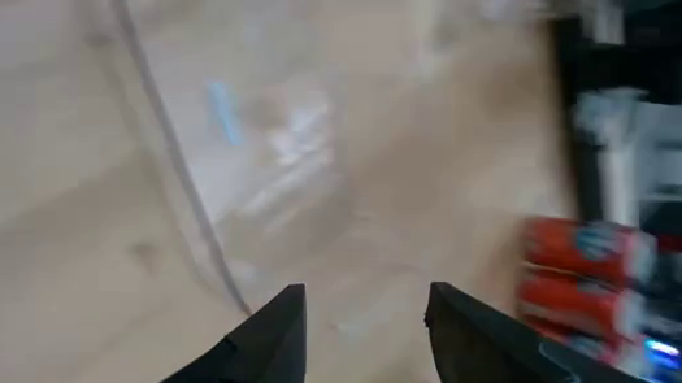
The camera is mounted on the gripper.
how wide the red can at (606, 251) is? The red can at (606, 251): about 6.1 cm.
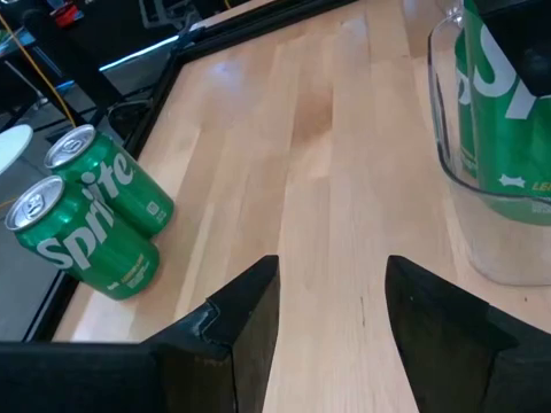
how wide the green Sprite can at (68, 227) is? The green Sprite can at (68, 227): about 6.3 cm.
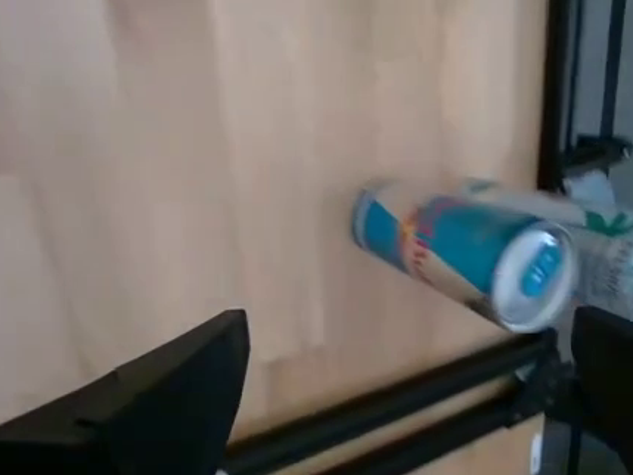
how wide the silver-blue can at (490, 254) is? The silver-blue can at (490, 254): about 4.8 cm.
